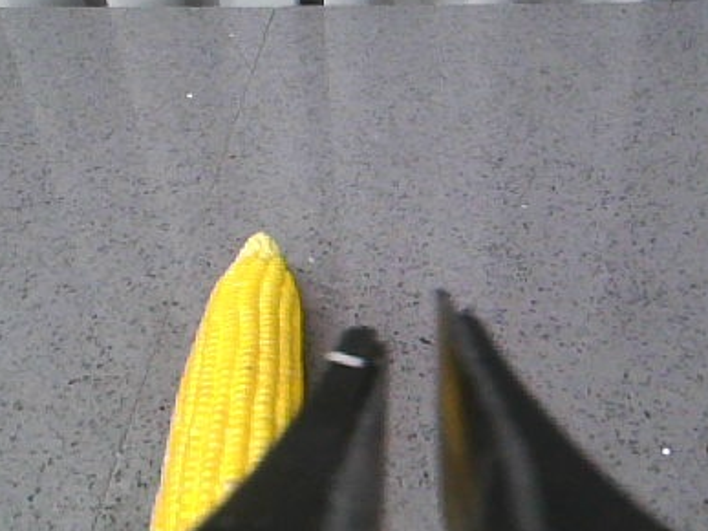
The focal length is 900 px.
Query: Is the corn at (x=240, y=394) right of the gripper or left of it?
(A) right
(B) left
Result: B
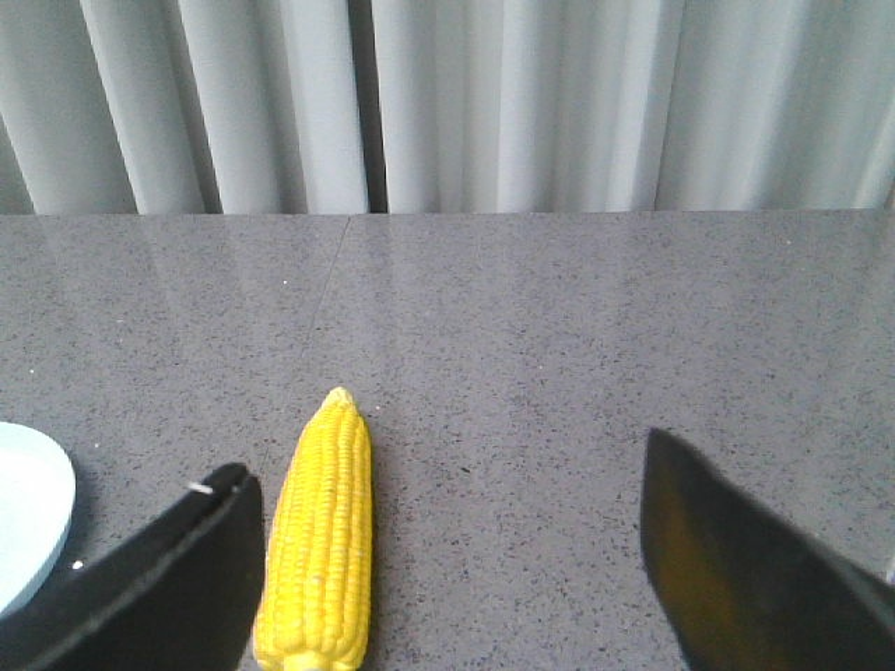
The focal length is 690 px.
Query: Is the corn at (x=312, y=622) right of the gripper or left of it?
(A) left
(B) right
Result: A
